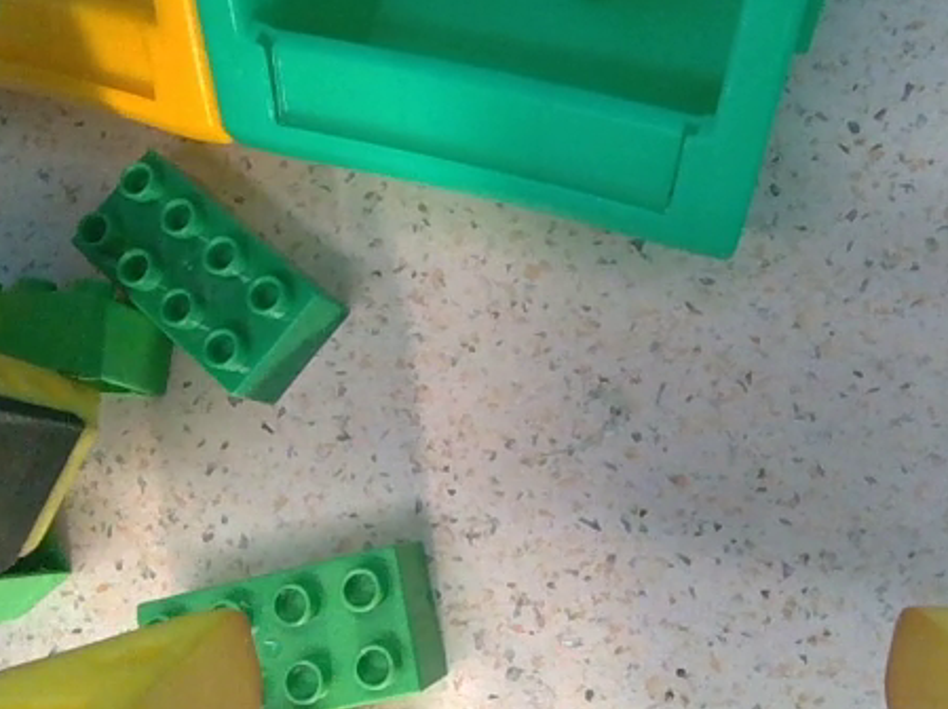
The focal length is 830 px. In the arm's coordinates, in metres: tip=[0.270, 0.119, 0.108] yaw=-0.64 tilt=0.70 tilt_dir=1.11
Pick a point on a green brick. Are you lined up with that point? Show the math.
Green brick: at (79, 332)
Spot straight below the gripper: (635, 595)
Gap right in the image ≈ -0.125 m
Gap up in the image ≈ 0.060 m
Image right, in the arm's axes = (cos(yaw), sin(yaw)) = (cos(-0.64), sin(-0.64)) = (0.802, -0.597)
Image up, in the arm's axes = (-sin(yaw), cos(yaw)) = (0.597, 0.802)
Move = gap right × image right + gap up × image up = -0.125 × (0.802, -0.597) + 0.060 × (0.597, 0.802) = (-0.064, 0.123) m
Target = tip + move = (0.270, 0.119) + (-0.064, 0.123) = (0.206, 0.242) m
Distance to move = √((-0.064)² + 0.123²) = 0.139 m
Lined up (within 0.02 m)? 0.139 ≥ 0.02, so no
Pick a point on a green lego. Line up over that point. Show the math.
Green lego: at (224, 296)
Spot straight below the gripper: (635, 595)
Gap right in the image ≈ -0.093 m
Gap up in the image ≈ 0.070 m
Image right, in the arm's axes = (cos(yaw), sin(yaw)) = (cos(-0.64), sin(-0.64)) = (0.802, -0.597)
Image up, in the arm's axes = (-sin(yaw), cos(yaw)) = (0.597, 0.802)
Move = gap right × image right + gap up × image up = -0.093 × (0.802, -0.597) + 0.070 × (0.597, 0.802) = (-0.033, 0.112) m
Target = tip + move = (0.270, 0.119) + (-0.033, 0.112) = (0.237, 0.231) m
Distance to move = √((-0.033)² + 0.112²) = 0.117 m
Lined up already (within 0.02 m)? 0.117 ≥ 0.02, so no
